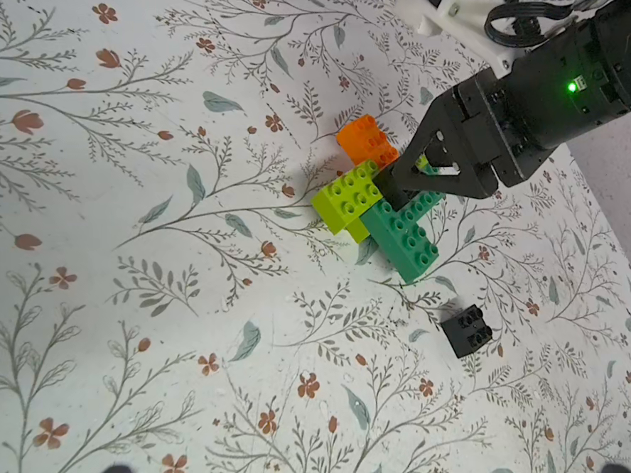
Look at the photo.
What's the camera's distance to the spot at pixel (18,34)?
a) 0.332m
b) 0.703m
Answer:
a)
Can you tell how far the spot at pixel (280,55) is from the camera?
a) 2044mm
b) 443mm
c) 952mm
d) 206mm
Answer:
b)
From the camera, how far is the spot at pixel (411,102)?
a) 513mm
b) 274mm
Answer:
a)
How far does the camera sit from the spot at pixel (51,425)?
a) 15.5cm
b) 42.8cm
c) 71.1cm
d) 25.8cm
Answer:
d)
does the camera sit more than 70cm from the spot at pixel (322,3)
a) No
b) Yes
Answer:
a)
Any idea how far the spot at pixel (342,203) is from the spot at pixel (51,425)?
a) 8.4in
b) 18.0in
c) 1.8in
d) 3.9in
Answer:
a)
